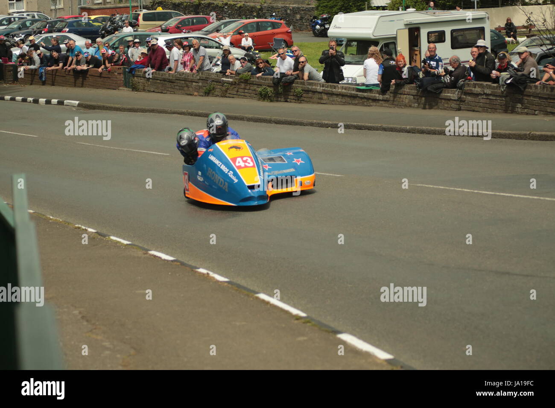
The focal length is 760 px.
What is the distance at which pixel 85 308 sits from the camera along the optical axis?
6.83m

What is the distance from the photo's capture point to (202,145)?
11.8 m

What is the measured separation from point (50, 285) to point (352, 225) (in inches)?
161

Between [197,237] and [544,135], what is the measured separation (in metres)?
9.56

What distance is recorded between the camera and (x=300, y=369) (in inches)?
213

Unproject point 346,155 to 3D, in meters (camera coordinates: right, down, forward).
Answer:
(1.43, -0.99, 15.66)

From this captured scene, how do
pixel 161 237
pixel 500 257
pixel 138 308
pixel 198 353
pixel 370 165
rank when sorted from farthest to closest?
pixel 370 165 → pixel 161 237 → pixel 500 257 → pixel 138 308 → pixel 198 353

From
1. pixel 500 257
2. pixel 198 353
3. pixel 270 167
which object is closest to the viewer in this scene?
pixel 198 353

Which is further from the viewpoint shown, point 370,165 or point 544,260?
point 370,165

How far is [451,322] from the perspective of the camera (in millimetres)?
6422

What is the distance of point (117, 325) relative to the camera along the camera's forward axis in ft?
21.0

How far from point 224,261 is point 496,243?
3.14m

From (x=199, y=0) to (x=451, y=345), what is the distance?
197 ft

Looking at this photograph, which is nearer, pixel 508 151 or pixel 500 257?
pixel 500 257

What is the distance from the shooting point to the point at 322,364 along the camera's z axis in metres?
5.50

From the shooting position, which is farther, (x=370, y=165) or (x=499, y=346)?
(x=370, y=165)

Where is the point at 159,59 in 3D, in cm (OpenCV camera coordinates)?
(-448, -548, 2875)

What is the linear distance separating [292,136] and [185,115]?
20.1 ft

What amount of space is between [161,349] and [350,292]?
7.27 feet

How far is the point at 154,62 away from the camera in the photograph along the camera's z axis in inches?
1139

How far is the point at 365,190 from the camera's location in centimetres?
1215

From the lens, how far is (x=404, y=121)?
19.0 metres

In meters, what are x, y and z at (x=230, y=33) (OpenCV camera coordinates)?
(-2.44, -8.82, 39.31)
